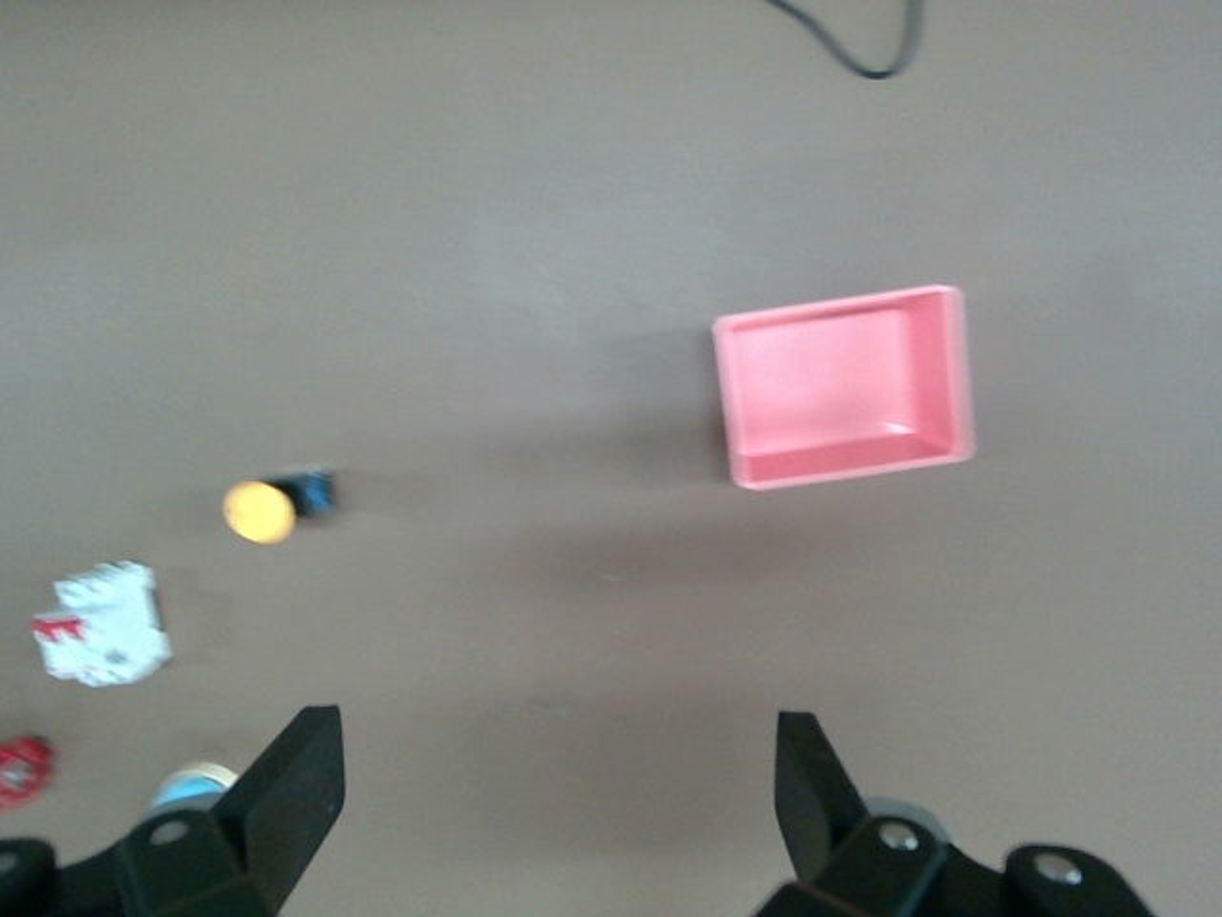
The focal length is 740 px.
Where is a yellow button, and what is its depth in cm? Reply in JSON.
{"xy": [260, 514], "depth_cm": 47.1}
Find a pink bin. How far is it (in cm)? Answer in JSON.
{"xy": [837, 386], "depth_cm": 52.3}
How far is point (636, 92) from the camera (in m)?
0.495
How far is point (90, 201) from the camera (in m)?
0.515
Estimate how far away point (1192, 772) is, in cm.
56.0
